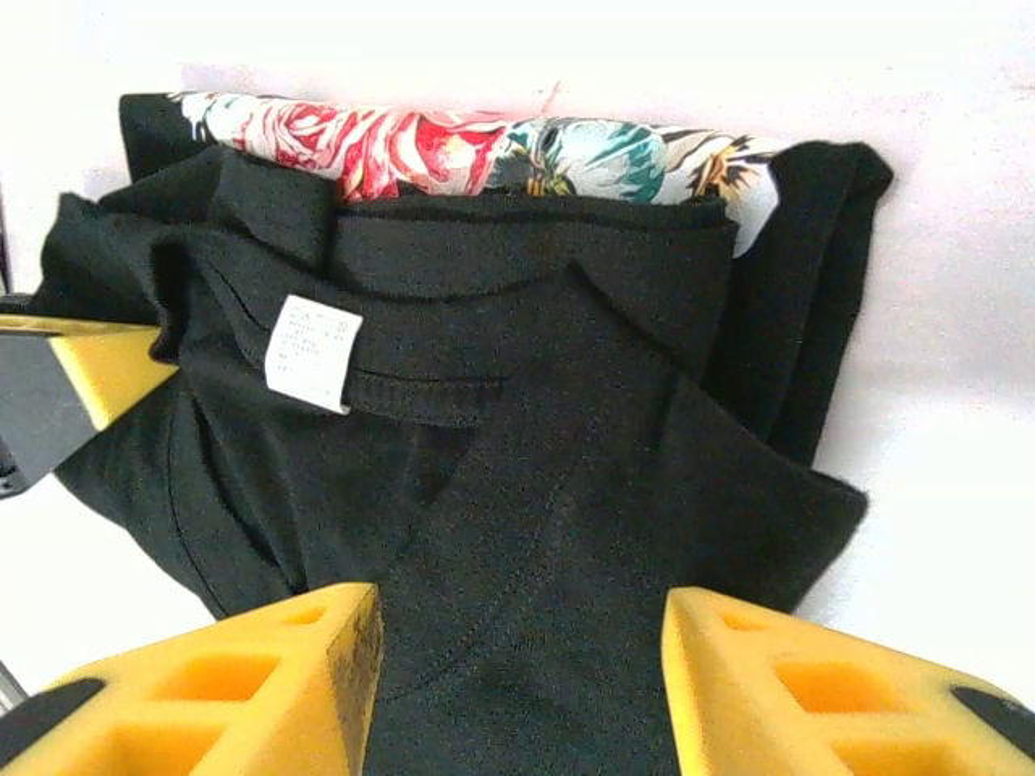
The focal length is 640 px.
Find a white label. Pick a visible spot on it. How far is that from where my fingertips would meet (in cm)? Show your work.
Where the fingertips would meet: pixel (523, 615), depth ≈ 9.4 cm
White label: pixel (311, 351), depth ≈ 17.4 cm
Forward = object depth − fingertip depth = 17.4 − 9.4 = 8.0 cm
Right of the fingertips ≈ -5.7 cm
Down from the fingertips ≈ -4.4 cm
Total distance = √(forward² + right² + down²) = √(8.0² + (-5.7)² + (-4.4)²) = 10.8 cm
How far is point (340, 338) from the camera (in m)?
0.169
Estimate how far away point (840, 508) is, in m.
0.115
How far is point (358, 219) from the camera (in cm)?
16.7
